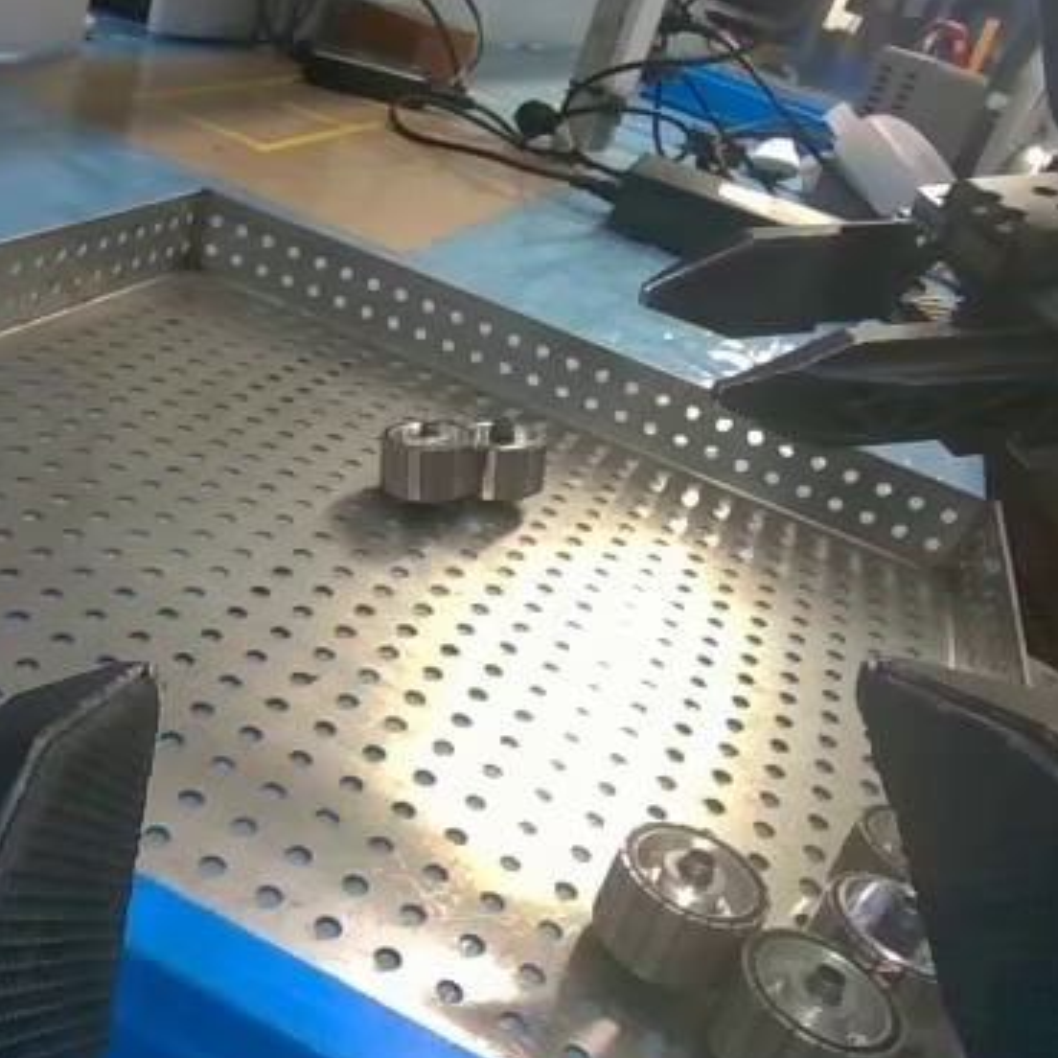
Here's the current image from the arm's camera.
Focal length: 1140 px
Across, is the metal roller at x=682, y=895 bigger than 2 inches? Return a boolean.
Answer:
false
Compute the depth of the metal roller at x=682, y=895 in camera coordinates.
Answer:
25.0 centimetres
